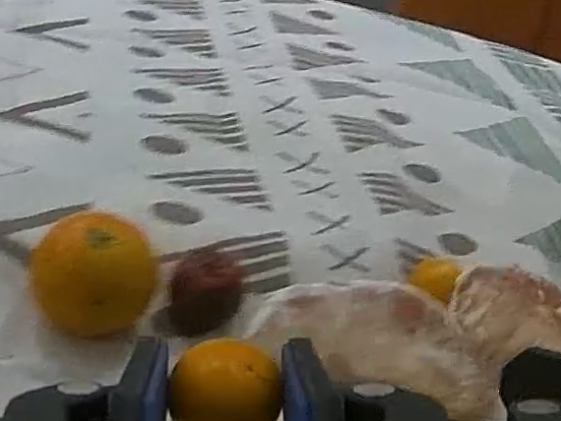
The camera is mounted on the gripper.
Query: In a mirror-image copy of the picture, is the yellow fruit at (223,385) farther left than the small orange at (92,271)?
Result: yes
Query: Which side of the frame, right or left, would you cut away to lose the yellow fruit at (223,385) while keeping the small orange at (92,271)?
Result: right
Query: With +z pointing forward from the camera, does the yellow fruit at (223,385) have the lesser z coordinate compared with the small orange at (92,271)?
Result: yes
